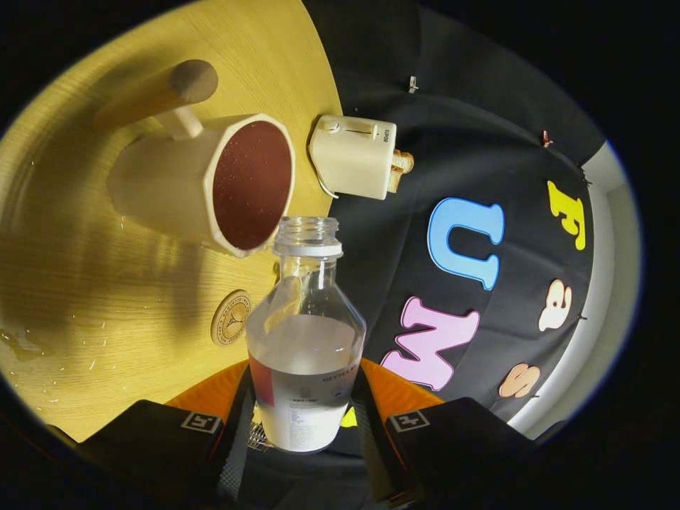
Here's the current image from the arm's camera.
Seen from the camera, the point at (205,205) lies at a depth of 5.9cm.
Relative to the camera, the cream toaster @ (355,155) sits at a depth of 38.2cm.
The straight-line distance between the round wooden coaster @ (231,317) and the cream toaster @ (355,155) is 36.3cm.
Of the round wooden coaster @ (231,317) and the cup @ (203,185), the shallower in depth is the cup.
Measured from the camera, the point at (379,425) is 6.6cm away.
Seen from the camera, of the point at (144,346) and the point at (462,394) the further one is the point at (462,394).
